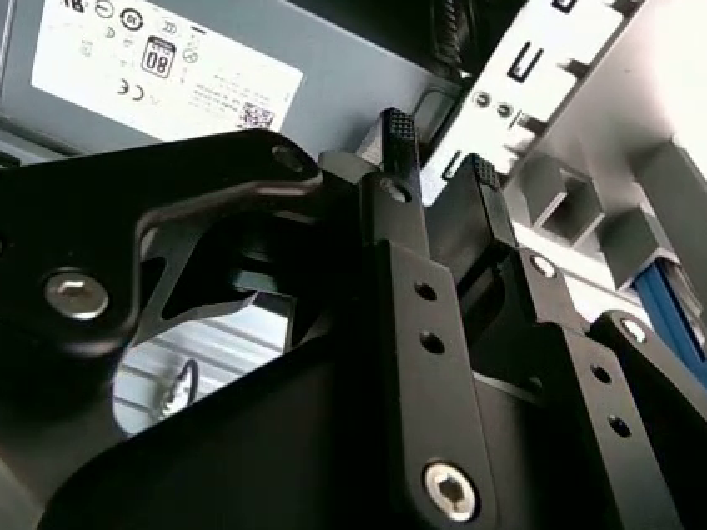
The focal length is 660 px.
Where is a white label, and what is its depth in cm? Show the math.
Location: (119, 57)
Opposite edges: (42, 22), (279, 129)
Size in pixels = √((279 − 42)² + (129 − 22)²) = 260 px
Physical size ≈ 7.7 cm
Distance = focal length × physical size ÷ size in pixels = 660 × 7.7 ÷ 260 = 19.5 cm
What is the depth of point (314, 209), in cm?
10.9
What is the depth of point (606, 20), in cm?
34.4
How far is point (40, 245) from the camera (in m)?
0.072
